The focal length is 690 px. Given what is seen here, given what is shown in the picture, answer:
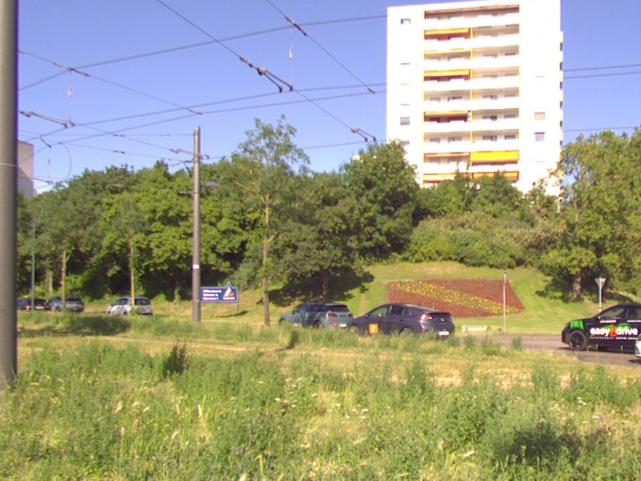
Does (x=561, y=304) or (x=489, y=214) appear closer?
(x=561, y=304)

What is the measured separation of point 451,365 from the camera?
15030 millimetres

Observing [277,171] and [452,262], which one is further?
[452,262]

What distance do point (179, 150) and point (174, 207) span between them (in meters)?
36.2

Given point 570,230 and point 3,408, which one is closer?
point 3,408

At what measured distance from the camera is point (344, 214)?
146 feet

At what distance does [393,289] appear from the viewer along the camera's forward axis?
49.2m

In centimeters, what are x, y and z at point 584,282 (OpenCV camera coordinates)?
(1999, 307, 4977)

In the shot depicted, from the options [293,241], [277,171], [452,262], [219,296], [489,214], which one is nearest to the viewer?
[277,171]

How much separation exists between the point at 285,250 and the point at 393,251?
12.7 m

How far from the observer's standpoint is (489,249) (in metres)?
52.2

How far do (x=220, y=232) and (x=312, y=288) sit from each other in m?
9.20

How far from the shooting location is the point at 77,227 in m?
39.7

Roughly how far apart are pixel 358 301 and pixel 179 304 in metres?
17.4

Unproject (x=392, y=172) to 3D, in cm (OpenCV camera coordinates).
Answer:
(557, -507, 5266)

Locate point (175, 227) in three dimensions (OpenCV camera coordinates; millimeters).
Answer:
(-11529, -913, 58274)

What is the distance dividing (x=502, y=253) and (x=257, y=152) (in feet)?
97.0

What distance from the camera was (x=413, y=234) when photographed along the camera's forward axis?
54332mm

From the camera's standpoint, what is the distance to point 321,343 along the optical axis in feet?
65.0

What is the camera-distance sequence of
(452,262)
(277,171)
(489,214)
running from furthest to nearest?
1. (489,214)
2. (452,262)
3. (277,171)

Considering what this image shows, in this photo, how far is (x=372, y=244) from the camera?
5313 cm

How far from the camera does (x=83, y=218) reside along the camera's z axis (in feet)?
134

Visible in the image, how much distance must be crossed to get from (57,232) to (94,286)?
1440 inches
